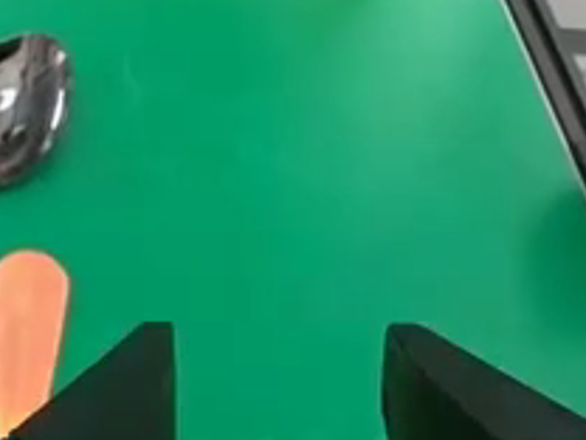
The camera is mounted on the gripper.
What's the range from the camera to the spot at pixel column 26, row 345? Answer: 23.4 cm
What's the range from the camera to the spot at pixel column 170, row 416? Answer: 9.1 cm
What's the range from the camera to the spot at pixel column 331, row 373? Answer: 26.2 cm
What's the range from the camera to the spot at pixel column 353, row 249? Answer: 29.0 cm
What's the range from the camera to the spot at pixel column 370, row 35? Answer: 35.0 cm
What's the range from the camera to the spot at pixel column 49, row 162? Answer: 27.0 cm
